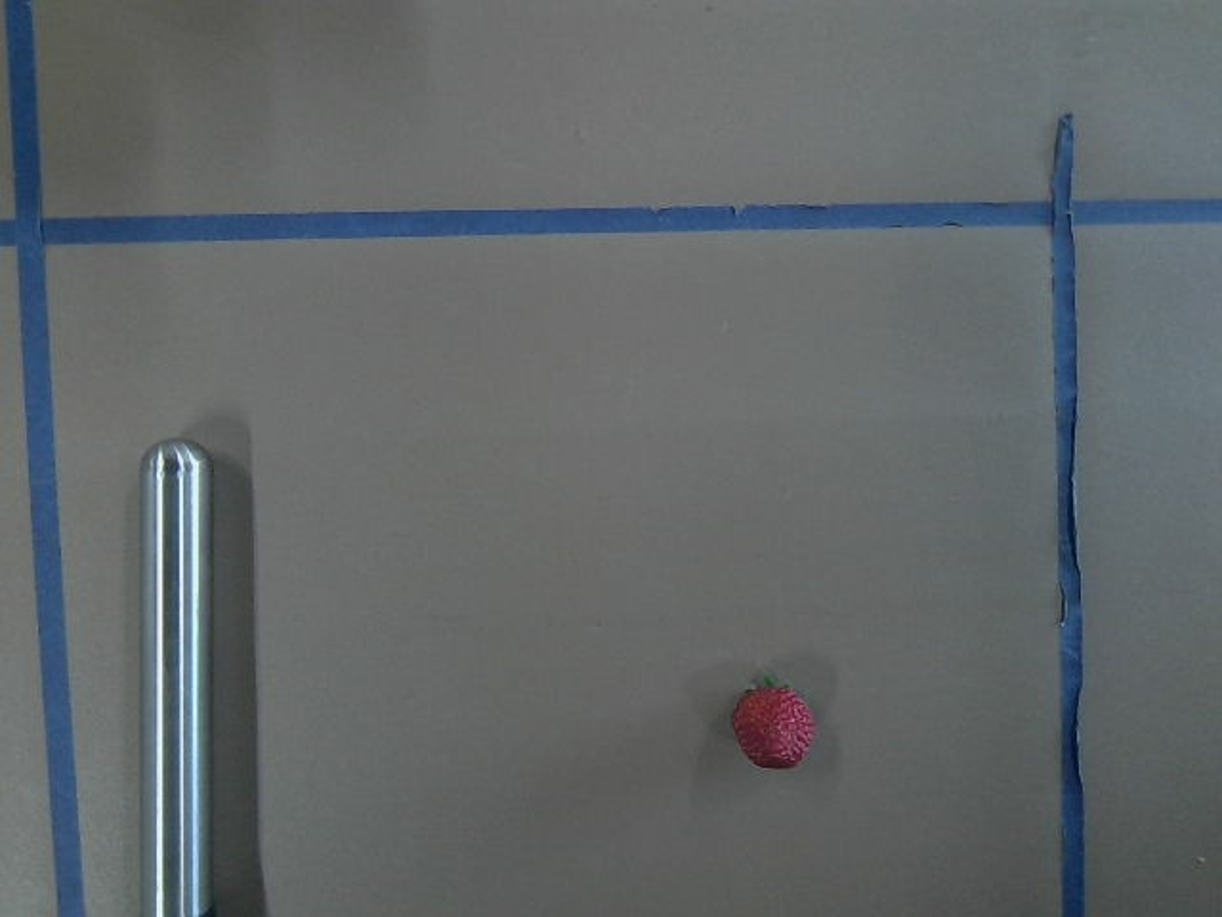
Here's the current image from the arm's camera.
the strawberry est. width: 3 cm.
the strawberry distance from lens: 33 cm.
